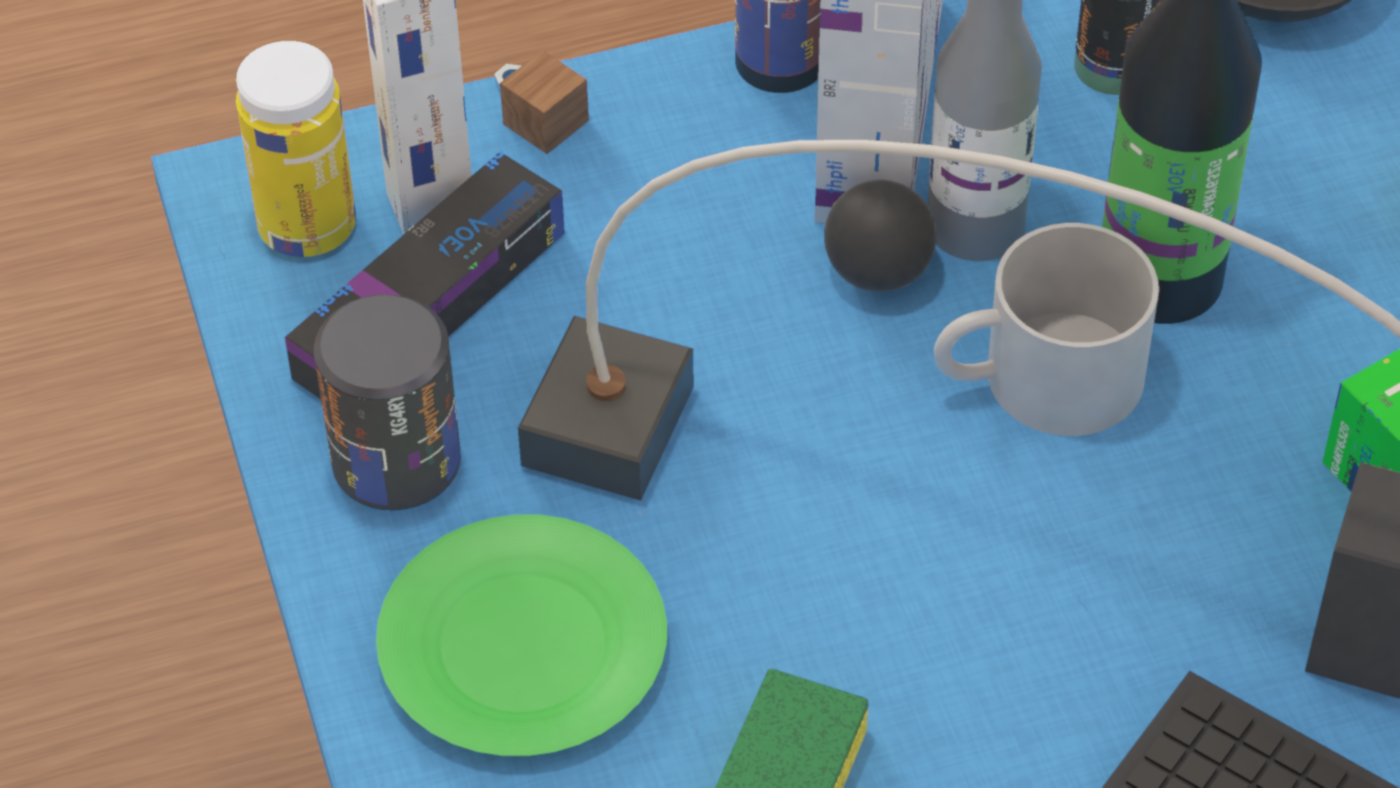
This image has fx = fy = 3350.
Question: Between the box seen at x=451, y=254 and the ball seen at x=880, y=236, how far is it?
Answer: 0.25 meters

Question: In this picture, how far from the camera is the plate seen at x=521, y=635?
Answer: 1.84 meters

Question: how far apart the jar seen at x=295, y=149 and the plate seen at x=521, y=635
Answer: 0.32 meters

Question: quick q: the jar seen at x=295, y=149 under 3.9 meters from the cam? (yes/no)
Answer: yes

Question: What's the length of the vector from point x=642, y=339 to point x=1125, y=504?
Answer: 0.29 meters

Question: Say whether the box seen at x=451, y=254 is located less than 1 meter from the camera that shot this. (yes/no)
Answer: no

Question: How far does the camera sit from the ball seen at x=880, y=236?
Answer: 1.95 meters

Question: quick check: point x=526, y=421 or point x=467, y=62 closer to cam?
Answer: point x=526, y=421

